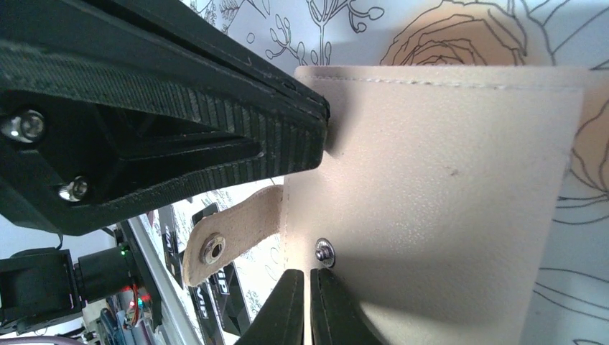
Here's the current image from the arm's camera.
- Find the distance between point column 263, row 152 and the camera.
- I'd say 0.075 m.
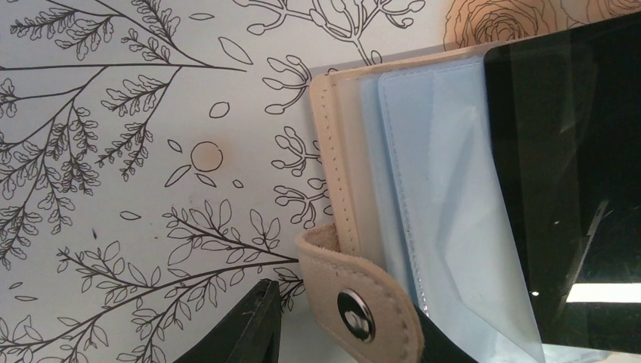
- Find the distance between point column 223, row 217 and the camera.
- I'd say 0.095 m.
